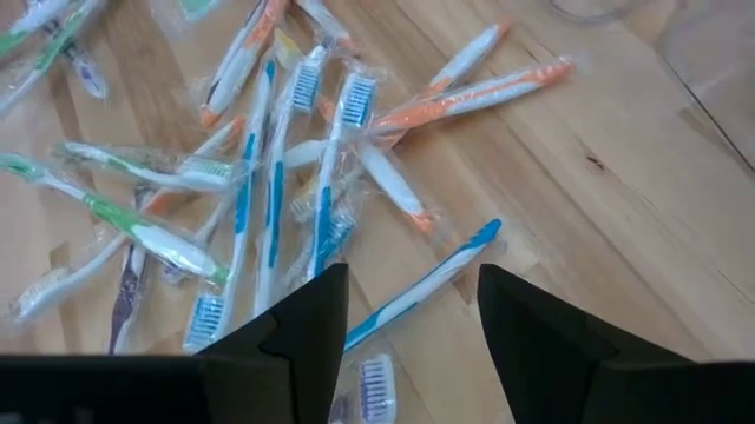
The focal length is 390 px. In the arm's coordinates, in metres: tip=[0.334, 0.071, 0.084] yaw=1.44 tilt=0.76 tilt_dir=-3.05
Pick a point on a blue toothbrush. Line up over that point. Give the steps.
Blue toothbrush: pixel (420, 286)
Going straight down, the gripper lands at: (438, 317)
Error right in the picture ≈ -0.008 m
Error up in the picture ≈ 0.013 m
Picture right, in the arm's axes = (cos(yaw), sin(yaw)) = (cos(1.44), sin(1.44)) = (0.130, 0.991)
Picture up, in the arm's axes = (-sin(yaw), cos(yaw)) = (-0.991, 0.130)
Move = error right * picture right + error up * picture up = -0.008 * (0.130, 0.991) + 0.013 * (-0.991, 0.130) = (-0.014, -0.006) m
Target = tip + move = (0.334, 0.071) + (-0.014, -0.006) = (0.320, 0.065) m
Length of the move = sqrt((-0.014)^2 + (-0.006)^2) = 0.015 m
Lined up to begin with (within 0.02 m)? 0.015 < 0.02, so yes
